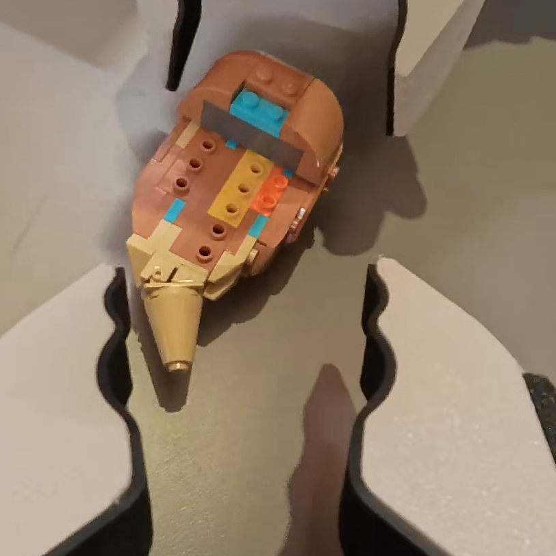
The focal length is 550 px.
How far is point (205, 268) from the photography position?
0.15m

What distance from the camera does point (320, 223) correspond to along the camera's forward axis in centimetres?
20.5

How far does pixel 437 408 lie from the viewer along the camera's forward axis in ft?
0.28

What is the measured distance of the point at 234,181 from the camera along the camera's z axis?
6.42 inches

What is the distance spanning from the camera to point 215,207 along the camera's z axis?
6.23 inches

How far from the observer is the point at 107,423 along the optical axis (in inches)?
3.13
